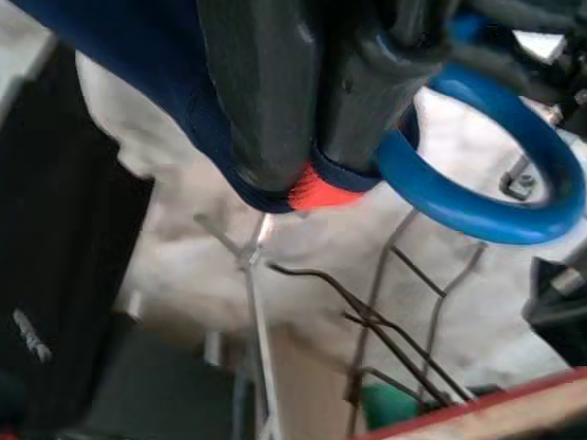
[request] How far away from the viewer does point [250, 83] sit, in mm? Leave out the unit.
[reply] 70
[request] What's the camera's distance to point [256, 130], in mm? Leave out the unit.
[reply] 70
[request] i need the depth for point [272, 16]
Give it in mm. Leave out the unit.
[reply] 64
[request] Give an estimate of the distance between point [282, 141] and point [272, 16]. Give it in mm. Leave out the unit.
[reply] 19
